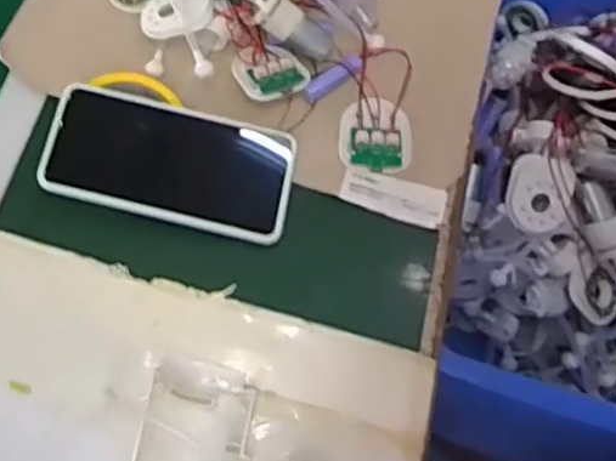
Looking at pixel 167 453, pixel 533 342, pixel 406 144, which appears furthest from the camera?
pixel 533 342

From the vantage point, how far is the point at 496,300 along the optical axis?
2.224ft

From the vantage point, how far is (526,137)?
0.598m

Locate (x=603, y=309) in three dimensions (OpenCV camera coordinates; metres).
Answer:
(0.226, 0.060, 0.632)

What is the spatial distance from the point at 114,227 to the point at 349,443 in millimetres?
201

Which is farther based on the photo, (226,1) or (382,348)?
(226,1)

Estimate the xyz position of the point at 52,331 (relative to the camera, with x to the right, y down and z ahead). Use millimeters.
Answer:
(-170, 68, 462)

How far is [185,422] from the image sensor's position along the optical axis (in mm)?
436

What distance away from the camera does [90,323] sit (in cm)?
46.7

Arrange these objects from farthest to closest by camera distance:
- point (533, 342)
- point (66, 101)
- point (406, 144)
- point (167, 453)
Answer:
1. point (533, 342)
2. point (406, 144)
3. point (66, 101)
4. point (167, 453)

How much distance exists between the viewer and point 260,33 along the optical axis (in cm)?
52.7

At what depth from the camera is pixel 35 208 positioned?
468 millimetres

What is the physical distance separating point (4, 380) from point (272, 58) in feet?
0.959

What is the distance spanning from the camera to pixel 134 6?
1.777 ft

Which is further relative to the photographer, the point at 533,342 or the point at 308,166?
the point at 533,342

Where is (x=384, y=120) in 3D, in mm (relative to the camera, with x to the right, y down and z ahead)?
(52, -79, 527)

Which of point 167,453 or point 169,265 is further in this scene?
point 169,265

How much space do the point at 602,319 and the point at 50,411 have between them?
1.423 ft

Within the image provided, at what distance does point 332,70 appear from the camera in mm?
532

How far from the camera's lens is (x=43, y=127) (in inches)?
19.05

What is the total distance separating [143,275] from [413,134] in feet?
0.711

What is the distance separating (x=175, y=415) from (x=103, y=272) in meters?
0.107

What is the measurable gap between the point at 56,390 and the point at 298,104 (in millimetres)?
263
